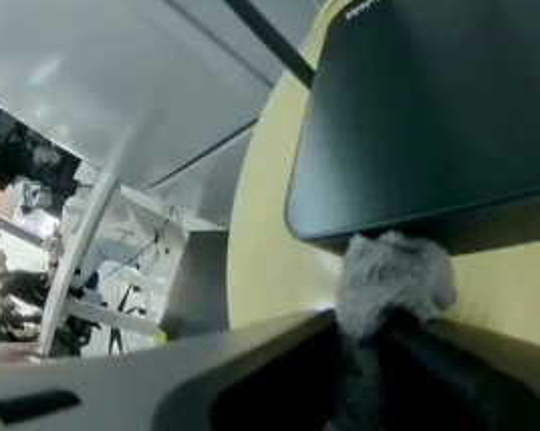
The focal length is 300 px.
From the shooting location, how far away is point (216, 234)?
0.831 metres

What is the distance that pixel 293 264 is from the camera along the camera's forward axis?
186 millimetres

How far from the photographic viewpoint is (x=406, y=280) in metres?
0.097

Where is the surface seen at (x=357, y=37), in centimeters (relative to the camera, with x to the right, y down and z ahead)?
(4.5, -9.9, 14.4)

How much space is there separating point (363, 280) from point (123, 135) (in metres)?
0.547

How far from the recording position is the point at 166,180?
66.4 cm

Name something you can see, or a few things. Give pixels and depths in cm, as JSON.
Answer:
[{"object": "small grey cloth", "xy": [391, 274], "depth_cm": 10.0}]

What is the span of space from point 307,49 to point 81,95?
14.70 inches

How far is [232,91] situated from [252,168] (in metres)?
0.138

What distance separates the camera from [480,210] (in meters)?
0.066

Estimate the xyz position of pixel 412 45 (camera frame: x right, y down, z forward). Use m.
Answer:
(0.058, -0.072, 0.105)

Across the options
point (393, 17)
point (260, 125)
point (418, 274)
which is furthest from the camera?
point (260, 125)

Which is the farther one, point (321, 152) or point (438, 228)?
point (321, 152)

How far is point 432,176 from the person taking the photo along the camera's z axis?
0.079 metres

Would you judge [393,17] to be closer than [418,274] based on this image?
No

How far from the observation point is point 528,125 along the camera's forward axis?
58 mm

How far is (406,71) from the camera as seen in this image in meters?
0.103

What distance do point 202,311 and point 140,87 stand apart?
0.527 m
